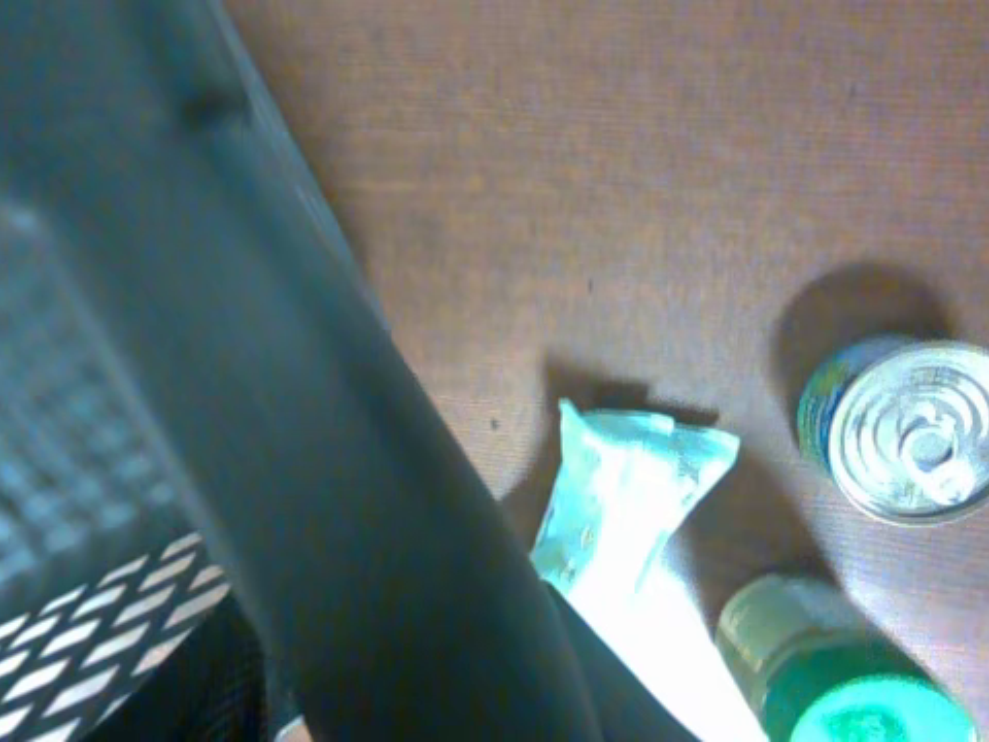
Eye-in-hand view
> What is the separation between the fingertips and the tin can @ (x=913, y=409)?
0.273 meters
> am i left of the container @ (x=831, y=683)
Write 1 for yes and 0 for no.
1
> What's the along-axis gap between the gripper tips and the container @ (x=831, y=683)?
0.105 meters
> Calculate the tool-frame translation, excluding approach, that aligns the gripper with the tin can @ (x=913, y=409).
right by 0.208 meters, down by 0.055 meters
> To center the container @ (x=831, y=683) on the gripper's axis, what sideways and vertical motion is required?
right by 0.160 meters, down by 0.137 meters
